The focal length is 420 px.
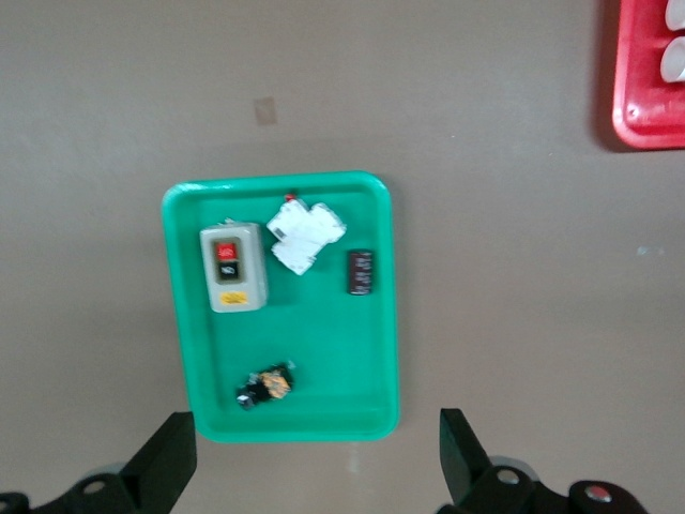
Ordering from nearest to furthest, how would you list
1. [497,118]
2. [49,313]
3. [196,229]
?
[497,118] → [196,229] → [49,313]

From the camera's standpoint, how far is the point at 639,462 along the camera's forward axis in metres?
0.535

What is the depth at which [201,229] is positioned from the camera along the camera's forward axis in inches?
19.87

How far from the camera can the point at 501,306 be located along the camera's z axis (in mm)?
504

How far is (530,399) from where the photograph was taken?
527mm

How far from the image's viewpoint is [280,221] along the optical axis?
1.528 ft

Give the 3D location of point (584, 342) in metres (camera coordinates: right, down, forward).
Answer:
(0.294, 0.099, 0.507)

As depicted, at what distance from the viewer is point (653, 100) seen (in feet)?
1.452

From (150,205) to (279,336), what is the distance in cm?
22.7

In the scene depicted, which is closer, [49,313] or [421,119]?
[421,119]

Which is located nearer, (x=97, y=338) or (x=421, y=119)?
(x=421, y=119)

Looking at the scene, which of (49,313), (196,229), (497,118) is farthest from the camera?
(49,313)

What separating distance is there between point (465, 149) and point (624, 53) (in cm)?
18.4

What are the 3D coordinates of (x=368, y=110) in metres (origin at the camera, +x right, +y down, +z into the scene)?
(0.026, -0.170, 0.467)

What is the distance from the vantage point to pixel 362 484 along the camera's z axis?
56.7 cm

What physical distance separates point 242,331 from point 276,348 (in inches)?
1.92

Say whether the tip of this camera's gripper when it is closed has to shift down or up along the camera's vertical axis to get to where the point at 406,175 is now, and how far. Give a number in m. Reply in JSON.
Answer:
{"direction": "up", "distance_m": 0.162}

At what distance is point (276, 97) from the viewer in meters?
0.471

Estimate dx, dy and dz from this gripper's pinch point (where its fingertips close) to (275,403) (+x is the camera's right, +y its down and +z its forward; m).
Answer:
(-0.082, 0.124, 0.382)

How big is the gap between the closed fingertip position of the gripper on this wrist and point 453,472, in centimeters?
5.6

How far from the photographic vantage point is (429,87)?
45.9cm

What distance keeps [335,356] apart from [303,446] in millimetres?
140

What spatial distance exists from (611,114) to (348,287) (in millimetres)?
343

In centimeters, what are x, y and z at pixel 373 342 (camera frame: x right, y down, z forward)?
(3.4, 10.1, 52.1)

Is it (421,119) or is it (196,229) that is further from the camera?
(196,229)

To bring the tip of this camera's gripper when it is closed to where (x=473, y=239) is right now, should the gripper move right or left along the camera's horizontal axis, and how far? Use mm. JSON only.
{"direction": "right", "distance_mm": 161}

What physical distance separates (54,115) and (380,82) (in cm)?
38.8
